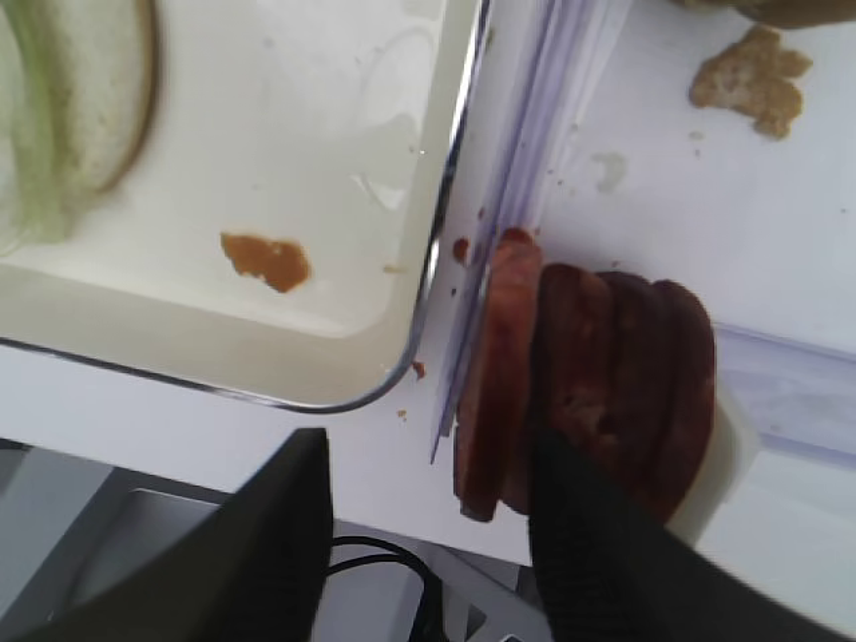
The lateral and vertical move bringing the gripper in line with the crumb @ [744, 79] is 3 inches right and 3 inches up.
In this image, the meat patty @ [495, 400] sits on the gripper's right.
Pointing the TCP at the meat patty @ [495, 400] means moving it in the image up.
